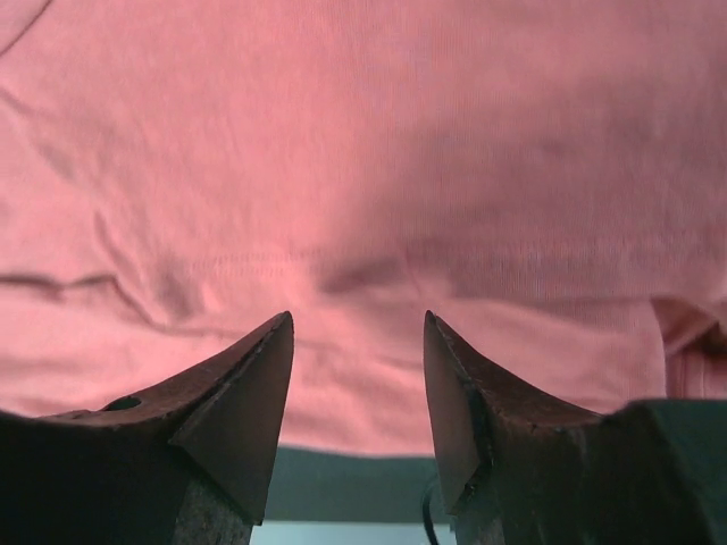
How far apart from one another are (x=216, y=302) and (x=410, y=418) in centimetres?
10.0

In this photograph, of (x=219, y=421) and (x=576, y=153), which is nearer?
(x=219, y=421)

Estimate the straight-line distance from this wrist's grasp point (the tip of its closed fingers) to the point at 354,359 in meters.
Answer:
0.06

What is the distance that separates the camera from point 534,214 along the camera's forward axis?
5.79 inches

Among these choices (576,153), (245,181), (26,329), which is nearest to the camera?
(576,153)

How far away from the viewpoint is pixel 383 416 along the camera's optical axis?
7.98 inches

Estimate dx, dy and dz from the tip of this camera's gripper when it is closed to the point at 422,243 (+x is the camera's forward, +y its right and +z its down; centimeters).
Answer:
(1.1, 2.3, -2.8)

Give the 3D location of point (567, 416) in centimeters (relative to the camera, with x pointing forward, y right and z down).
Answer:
(6.4, 2.8, 2.1)

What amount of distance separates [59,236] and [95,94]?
0.07m

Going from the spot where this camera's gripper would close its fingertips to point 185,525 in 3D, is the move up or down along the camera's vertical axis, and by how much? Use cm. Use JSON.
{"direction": "down", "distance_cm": 2.3}

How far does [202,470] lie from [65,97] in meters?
0.14

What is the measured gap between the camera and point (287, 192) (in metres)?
0.16

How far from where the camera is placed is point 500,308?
0.562ft

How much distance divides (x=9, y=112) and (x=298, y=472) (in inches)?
8.55

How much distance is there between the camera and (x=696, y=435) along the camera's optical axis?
0.104 ft

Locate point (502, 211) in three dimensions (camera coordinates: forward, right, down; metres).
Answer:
(0.148, 0.043, -0.019)

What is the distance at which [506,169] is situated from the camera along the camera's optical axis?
14.0cm

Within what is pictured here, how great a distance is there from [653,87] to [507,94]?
39 millimetres

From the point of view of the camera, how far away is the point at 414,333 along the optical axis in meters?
0.18

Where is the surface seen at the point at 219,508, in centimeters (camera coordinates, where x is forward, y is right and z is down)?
(8.1, -2.8, 4.3)

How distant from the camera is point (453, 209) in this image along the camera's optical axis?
0.494 ft

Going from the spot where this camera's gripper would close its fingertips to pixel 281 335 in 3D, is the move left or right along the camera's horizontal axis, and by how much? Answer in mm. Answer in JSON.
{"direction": "left", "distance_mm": 21}

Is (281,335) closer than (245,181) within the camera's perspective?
Yes

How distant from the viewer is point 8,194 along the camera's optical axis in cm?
17.6

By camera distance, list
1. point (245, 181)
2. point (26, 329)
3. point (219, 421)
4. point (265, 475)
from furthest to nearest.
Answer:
point (26, 329) > point (245, 181) > point (265, 475) > point (219, 421)

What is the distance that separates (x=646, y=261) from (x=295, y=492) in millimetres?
230
